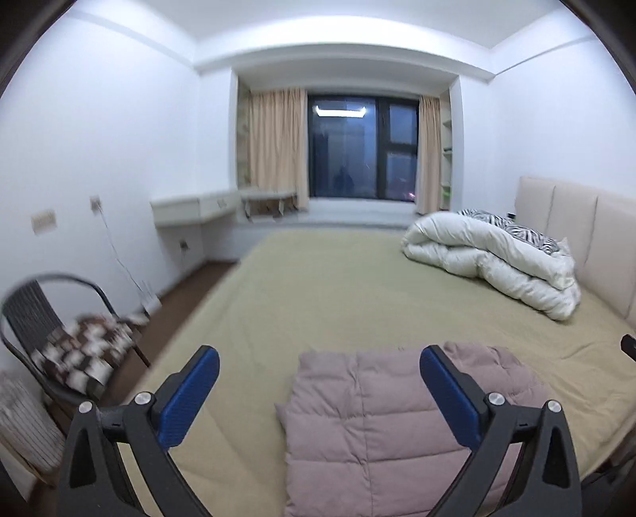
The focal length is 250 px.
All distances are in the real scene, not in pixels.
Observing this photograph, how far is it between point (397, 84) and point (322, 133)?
1.25m

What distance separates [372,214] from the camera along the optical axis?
9.636 feet

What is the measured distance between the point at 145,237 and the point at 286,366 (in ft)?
6.25

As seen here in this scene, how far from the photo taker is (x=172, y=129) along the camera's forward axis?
5.751 ft

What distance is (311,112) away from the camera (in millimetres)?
2830

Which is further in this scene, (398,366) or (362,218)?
(362,218)

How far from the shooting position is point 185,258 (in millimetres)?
2346

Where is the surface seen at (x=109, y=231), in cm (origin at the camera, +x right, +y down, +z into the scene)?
(-149.3, -31.0, 128.3)

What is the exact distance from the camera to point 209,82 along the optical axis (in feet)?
6.35

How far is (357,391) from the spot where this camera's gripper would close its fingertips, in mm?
252

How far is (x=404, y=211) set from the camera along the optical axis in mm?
3083

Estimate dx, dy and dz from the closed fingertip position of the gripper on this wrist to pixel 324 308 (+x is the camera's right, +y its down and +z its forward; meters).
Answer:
(0.026, 0.070, 0.616)

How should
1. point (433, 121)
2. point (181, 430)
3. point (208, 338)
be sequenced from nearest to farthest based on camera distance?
point (181, 430), point (208, 338), point (433, 121)

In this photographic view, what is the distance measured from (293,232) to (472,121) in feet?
7.41

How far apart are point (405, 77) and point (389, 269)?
2633mm

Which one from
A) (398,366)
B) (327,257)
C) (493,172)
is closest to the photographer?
(398,366)

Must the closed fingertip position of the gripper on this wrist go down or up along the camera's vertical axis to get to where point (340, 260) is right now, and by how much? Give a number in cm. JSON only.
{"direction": "up", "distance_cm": 10.2}

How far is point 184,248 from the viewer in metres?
2.31

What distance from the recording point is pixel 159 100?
4.791 feet

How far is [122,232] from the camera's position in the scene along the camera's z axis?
142.1 cm

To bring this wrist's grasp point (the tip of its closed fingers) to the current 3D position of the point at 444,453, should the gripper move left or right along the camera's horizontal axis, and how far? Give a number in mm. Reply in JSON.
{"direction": "right", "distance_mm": 162}

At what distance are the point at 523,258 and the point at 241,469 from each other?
3.584ft

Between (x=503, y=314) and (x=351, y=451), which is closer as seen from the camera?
(x=351, y=451)

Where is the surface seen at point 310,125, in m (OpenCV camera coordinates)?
(-0.074, -2.034, 2.905)

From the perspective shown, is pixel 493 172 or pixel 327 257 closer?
pixel 327 257

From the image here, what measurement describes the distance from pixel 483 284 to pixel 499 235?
0.23 metres

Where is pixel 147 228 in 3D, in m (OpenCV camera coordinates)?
(-1.445, -0.398, 1.711)
